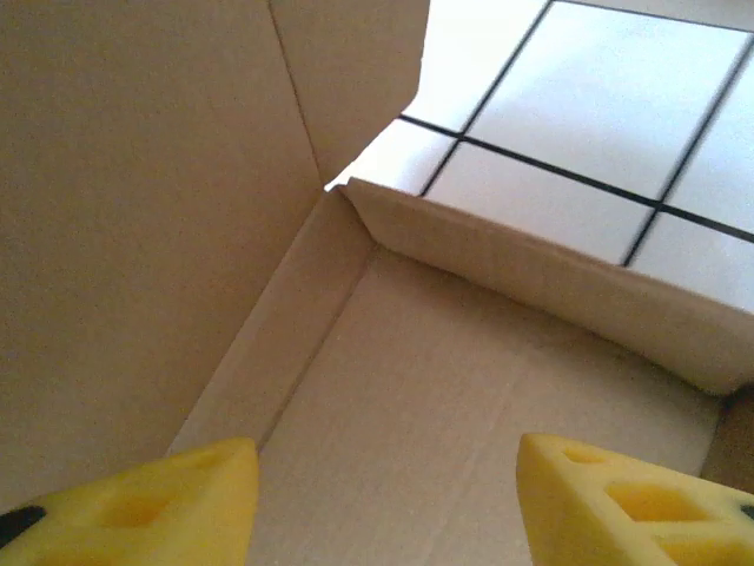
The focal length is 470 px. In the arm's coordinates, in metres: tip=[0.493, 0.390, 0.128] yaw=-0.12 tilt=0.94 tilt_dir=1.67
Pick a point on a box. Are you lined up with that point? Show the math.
Box: pixel (415, 333)
Spot straight below the gripper: (465, 483)
Gap right in the picture ≈ -0.017 m
Gap up in the picture ≈ 0.064 m
Picture right, in the arm's axes = (cos(yaw), sin(yaw)) = (cos(-0.12), sin(-0.12)) = (0.993, -0.120)
Picture up, in the arm's axes = (-sin(yaw), cos(yaw)) = (0.120, 0.993)
Move = gap right × picture right + gap up × picture up = -0.017 × (0.993, -0.120) + 0.064 × (0.120, 0.993) = (-0.009, 0.066) m
Target = tip + move = (0.493, 0.390) + (-0.009, 0.066) = (0.484, 0.456) m
Distance to move = √((-0.009)² + 0.066²) = 0.067 m
Lined up (within 0.02 m)? 0.067 ≥ 0.02, so no
